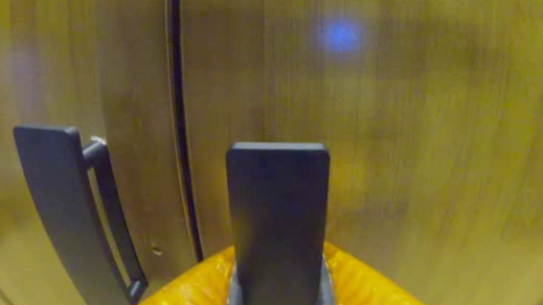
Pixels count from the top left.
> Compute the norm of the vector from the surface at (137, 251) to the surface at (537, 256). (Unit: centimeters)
approximately 25.2 centimeters
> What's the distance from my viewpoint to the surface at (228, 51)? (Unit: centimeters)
approximately 12.1 centimeters
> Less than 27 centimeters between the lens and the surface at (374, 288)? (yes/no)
yes
